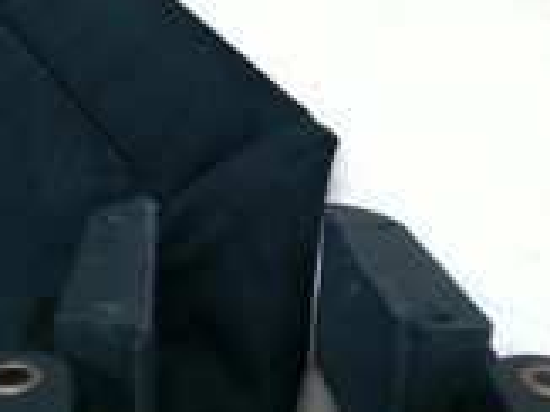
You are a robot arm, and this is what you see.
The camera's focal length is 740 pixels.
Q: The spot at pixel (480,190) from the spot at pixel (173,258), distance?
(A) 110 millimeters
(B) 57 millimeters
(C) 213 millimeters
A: B
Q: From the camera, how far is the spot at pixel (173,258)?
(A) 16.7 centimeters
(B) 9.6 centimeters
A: B
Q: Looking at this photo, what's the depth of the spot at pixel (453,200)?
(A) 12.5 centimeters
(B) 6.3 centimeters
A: A
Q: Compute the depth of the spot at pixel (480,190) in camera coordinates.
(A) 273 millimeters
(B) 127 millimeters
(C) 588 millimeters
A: B
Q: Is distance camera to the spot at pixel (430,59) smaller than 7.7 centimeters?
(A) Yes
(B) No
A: B
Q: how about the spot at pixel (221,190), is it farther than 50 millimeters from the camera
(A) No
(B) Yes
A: B
